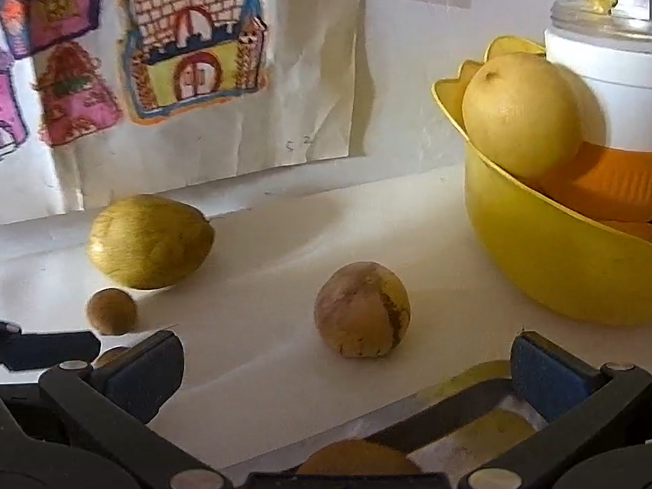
Input: Which should a helper touch first if told to work through the objects from right to left in this photo, the small brown fruit located at (x=361, y=308) or the yellow fruit located at (x=519, y=112)?
Output: the yellow fruit
Input: Would the yellow fruit located at (x=519, y=112) have to move rightward in the picture to reach its centre?
Output: no
